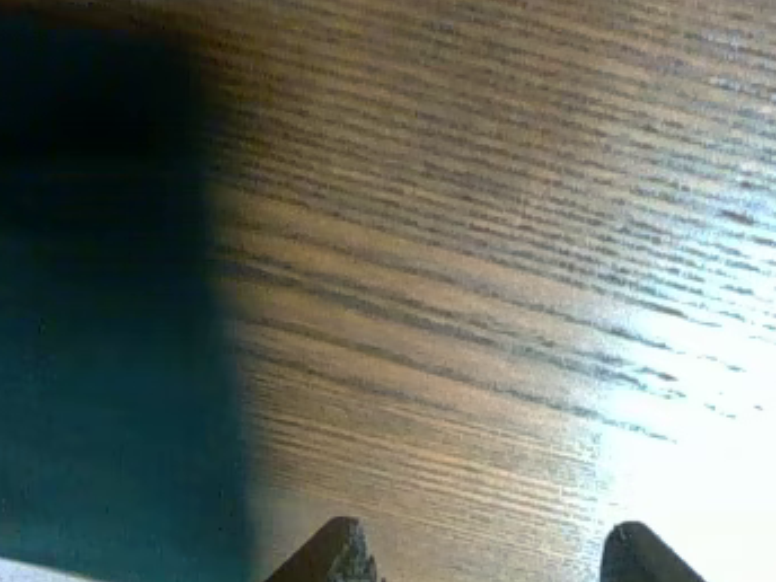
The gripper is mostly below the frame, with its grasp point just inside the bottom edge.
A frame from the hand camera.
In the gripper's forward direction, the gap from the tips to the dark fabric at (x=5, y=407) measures 0.062 metres.
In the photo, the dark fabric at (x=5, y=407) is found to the left of the gripper.
